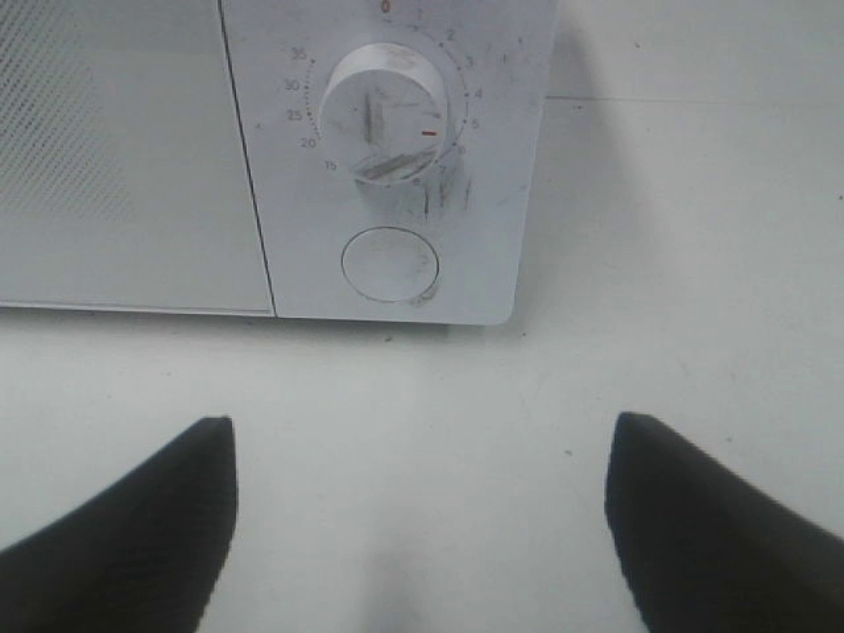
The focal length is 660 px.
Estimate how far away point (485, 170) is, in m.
0.215
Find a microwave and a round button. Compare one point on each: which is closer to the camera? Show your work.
Microwave: pixel (309, 158), depth ≈ 21.5 cm
Round button: pixel (391, 264), depth ≈ 24.2 cm
Depths: 21.5 < 24.2
Closer: microwave
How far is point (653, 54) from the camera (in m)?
0.526
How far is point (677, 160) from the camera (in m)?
0.400
